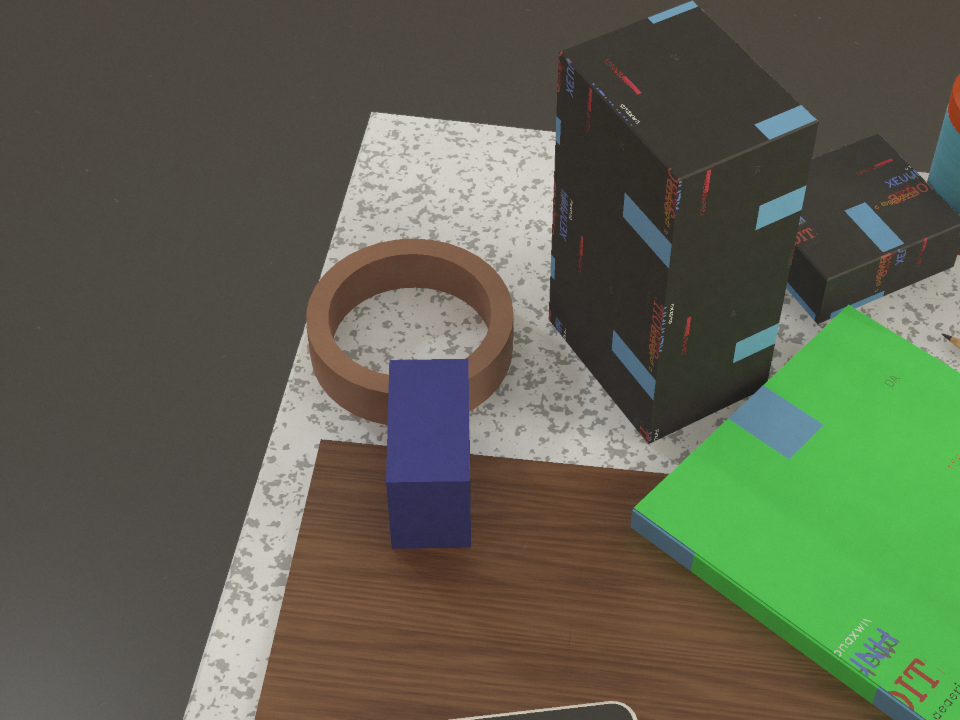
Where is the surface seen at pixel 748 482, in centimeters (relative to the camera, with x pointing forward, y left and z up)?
(73.3, -11.6, -5.3)

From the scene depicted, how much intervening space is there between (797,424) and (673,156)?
0.165 meters

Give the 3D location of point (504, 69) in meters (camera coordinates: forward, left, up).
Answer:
(1.985, -0.029, 0.341)

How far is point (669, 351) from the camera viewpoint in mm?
720

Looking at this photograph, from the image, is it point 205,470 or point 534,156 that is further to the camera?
point 205,470

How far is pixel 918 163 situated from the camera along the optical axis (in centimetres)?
187.9

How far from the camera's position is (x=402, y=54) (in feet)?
6.573

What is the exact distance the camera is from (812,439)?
74.8cm

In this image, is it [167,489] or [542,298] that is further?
[167,489]

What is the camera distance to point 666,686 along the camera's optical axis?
68.5cm

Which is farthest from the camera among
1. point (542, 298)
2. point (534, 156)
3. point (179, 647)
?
point (179, 647)

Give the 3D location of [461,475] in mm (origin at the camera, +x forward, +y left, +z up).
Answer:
(693, 8, -47)

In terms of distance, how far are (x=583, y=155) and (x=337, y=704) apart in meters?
0.247

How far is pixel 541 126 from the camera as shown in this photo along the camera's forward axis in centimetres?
192.1

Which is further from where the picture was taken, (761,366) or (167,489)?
(167,489)

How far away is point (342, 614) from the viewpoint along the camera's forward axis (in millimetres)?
707

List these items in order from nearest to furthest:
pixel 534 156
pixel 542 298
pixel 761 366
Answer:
pixel 761 366 → pixel 542 298 → pixel 534 156

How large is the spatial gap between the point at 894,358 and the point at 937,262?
0.074 meters

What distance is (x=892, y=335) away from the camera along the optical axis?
2.579ft

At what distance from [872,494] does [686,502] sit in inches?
3.17

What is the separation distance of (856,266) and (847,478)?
4.45 inches

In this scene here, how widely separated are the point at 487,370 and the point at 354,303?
88 mm

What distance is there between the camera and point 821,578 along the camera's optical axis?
2.301 feet
